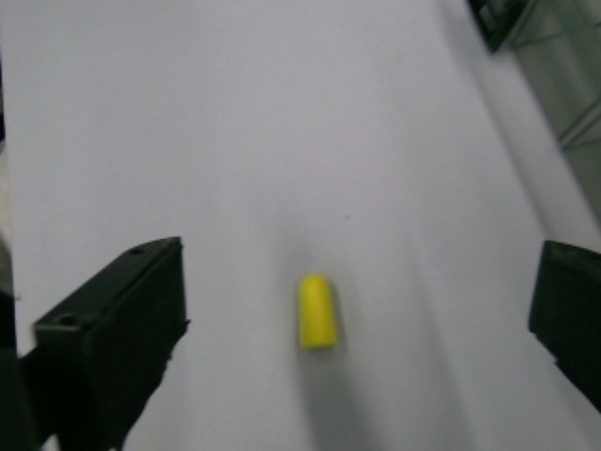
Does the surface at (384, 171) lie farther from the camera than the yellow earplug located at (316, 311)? Yes.
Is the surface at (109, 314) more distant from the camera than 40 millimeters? Yes.
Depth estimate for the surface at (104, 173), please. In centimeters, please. Roughly 17.2 centimeters.
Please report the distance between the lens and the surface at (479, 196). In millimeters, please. That's 150 millimeters.
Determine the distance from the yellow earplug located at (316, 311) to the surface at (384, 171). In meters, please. Looks like 0.060 meters.
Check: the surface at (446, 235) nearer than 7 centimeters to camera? No.
